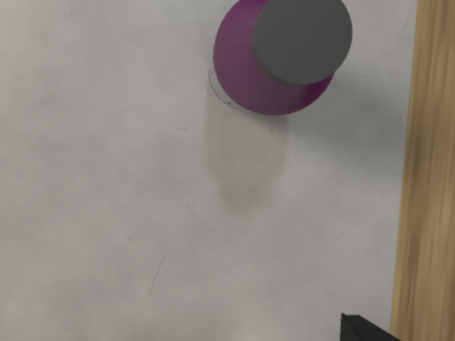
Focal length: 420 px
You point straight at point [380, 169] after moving 137 mm to the right and 21 mm up.
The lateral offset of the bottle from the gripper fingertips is 36 mm to the right.
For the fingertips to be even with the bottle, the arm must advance 12 mm.
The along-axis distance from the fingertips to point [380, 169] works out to 165 mm.
